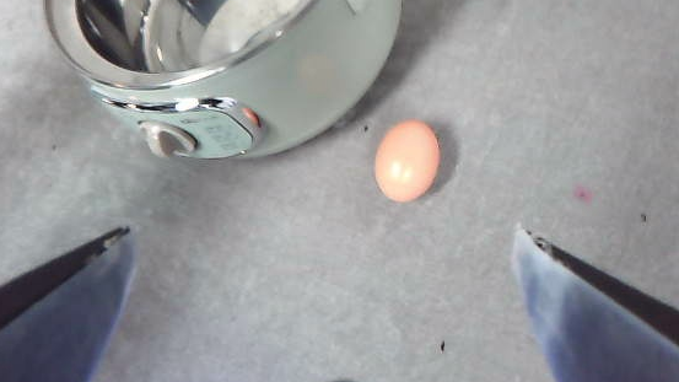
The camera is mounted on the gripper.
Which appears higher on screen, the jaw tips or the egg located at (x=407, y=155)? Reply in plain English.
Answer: In the camera image, the egg located at (x=407, y=155) appears higher than the jaw tips.
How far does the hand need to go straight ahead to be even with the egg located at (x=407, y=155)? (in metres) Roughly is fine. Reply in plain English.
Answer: Looking down the gripper's axis, the fingertips are behind the egg located at (x=407, y=155) by 0.22m.
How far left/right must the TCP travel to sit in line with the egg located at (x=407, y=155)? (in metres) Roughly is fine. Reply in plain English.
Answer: Laterally, the egg located at (x=407, y=155) lies away from the gripper tips by 0.05m right.
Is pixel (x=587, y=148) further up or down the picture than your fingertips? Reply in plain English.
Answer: Pixel (x=587, y=148) is further up in the picture.
